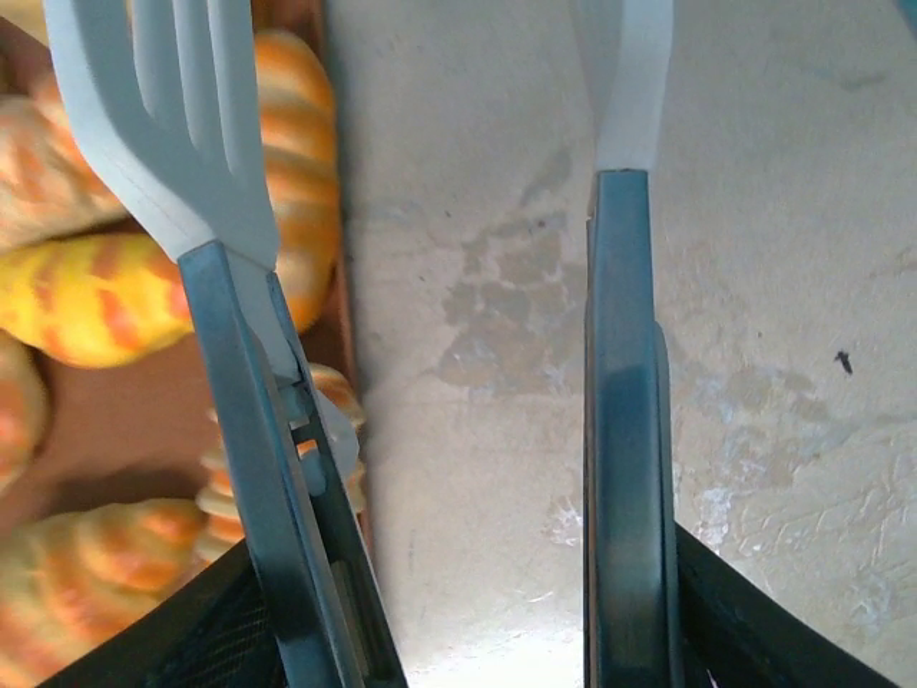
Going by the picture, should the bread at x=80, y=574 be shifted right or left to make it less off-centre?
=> right
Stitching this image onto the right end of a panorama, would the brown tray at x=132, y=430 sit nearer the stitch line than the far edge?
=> yes
